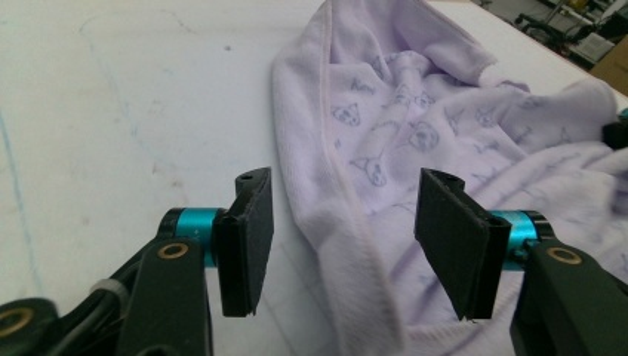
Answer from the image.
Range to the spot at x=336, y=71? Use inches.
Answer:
around 9.8 inches
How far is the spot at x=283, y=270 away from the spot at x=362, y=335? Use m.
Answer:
around 0.056 meters
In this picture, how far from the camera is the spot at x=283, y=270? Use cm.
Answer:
around 14.8 centimeters
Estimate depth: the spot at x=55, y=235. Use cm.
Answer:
around 13.1 centimeters
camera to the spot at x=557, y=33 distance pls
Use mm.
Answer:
around 2762 millimeters
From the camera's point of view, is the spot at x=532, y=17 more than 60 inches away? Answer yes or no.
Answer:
yes
